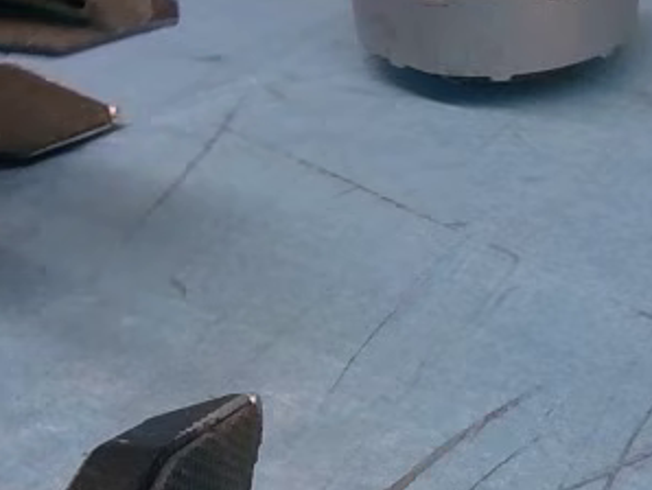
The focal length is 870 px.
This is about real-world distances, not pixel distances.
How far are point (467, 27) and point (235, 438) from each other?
0.194 meters

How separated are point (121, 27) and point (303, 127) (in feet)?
0.197

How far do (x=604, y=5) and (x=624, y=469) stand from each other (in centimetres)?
16.5

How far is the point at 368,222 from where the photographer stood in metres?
0.223

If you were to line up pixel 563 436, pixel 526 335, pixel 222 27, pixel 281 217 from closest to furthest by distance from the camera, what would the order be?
pixel 563 436
pixel 526 335
pixel 281 217
pixel 222 27

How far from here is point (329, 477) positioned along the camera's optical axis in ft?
0.509

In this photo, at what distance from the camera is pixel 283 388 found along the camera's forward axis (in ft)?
0.578

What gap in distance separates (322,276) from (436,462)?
0.211ft

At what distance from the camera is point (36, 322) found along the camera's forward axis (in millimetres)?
207

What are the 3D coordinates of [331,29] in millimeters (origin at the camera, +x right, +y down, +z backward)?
(3, -81, -339)

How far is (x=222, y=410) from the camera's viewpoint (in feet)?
0.308

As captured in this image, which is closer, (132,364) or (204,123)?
(132,364)

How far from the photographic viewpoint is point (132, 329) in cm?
20.0

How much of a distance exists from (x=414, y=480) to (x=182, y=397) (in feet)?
0.173

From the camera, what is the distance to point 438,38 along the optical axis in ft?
0.872

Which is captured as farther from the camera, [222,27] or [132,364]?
[222,27]

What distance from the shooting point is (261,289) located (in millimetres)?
205

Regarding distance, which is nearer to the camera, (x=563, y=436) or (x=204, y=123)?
(x=563, y=436)

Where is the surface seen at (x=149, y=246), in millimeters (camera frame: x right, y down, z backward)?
(-43, 1, -228)

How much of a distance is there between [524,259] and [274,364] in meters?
0.063

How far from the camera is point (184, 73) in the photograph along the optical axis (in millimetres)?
322

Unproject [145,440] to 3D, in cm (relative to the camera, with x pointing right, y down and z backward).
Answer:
(-1.7, 1.8, -8.3)

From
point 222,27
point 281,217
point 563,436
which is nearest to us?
point 563,436
